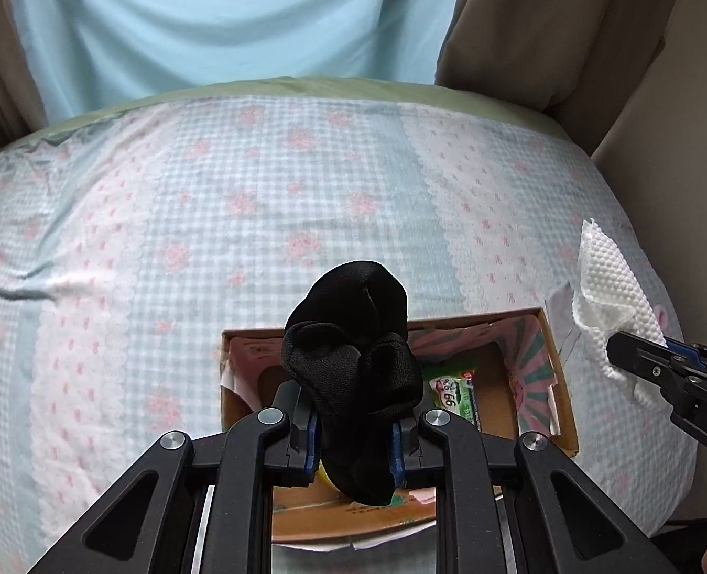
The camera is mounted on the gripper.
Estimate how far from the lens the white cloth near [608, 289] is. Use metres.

0.138 m

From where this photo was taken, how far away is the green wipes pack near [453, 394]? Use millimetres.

299 mm

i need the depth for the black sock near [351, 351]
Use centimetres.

9.2 cm

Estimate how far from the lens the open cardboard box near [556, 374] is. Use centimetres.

27.0 cm

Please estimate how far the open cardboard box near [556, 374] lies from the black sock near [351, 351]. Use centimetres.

28.0 cm

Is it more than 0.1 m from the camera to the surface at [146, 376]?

Yes

